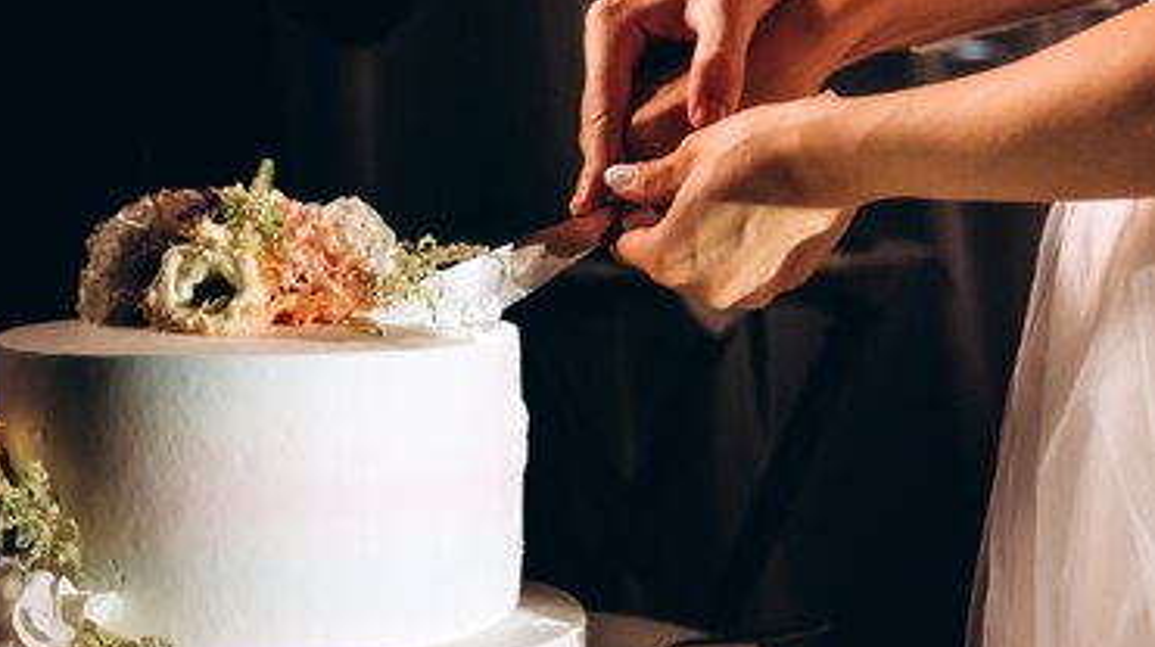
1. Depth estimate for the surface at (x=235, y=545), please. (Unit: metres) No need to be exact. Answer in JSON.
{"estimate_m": 1.5}
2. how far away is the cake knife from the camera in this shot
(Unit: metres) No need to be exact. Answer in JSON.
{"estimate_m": 1.6}
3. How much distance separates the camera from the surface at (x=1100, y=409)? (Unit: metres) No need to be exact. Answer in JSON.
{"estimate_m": 1.5}
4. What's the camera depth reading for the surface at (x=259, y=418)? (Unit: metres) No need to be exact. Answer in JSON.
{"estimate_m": 1.5}
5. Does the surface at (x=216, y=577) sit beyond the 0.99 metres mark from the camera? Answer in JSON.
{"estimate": true}
